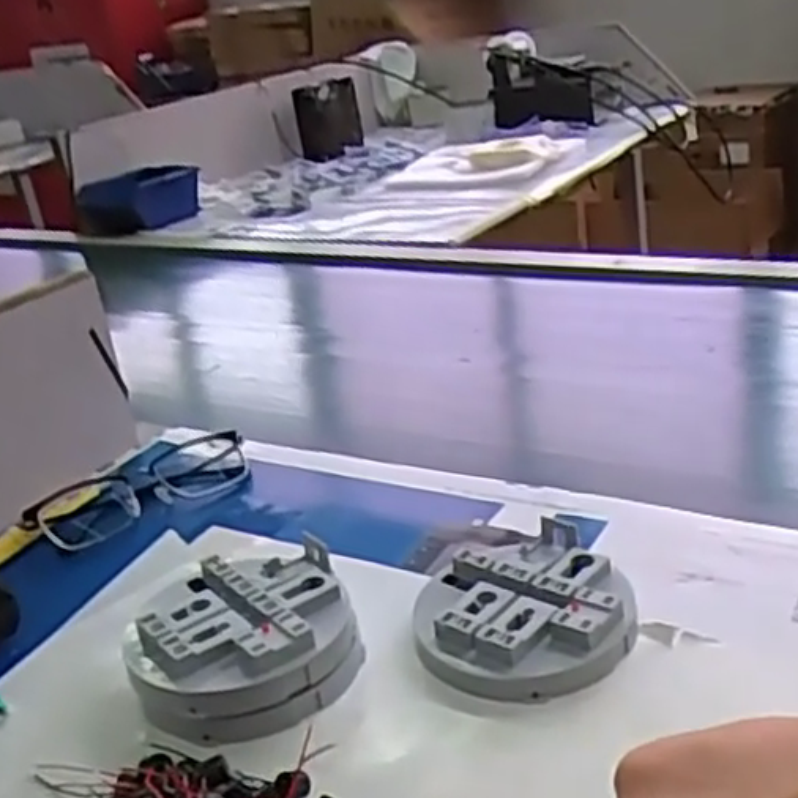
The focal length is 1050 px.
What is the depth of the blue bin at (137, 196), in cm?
139.3
